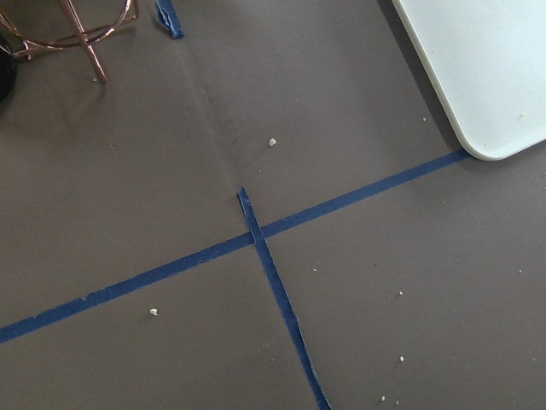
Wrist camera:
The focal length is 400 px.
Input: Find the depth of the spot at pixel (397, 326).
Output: It's about 13.0 in away.
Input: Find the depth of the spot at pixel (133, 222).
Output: It's about 11.7 in away.
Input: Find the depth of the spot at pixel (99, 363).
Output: It's about 11.0 in away.
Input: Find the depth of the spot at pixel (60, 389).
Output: It's about 10.7 in away.
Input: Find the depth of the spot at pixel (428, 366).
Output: It's about 13.0 in away.
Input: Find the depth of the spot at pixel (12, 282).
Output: It's about 10.8 in away.
